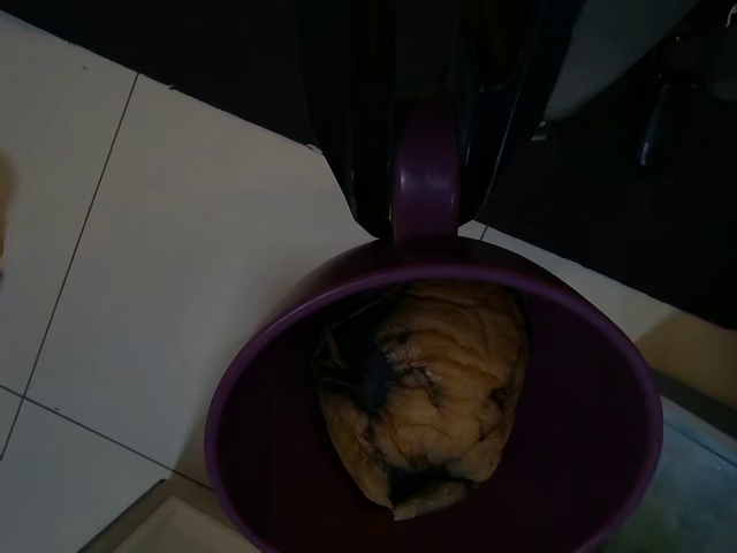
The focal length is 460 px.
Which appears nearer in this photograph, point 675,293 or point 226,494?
point 226,494

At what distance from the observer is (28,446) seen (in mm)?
705

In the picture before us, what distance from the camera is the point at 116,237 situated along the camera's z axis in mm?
672

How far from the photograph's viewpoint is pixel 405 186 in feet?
0.258

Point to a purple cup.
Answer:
[599, 462]

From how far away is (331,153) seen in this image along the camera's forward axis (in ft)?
0.250

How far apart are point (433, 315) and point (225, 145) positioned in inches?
23.89

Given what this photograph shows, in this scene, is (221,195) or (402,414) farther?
(221,195)

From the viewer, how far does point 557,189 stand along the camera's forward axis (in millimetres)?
653

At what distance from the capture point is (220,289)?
66.4cm

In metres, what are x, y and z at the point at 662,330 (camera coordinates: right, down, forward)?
(0.430, 0.067, 0.665)

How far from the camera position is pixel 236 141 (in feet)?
2.105

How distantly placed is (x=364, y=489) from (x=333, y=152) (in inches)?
3.90

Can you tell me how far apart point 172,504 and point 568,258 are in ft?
2.053

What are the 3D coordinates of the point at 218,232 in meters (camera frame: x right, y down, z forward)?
(-0.217, -0.075, 0.656)

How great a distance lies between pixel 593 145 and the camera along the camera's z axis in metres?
0.640

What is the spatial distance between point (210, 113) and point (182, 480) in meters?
0.526

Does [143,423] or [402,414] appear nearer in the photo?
[402,414]
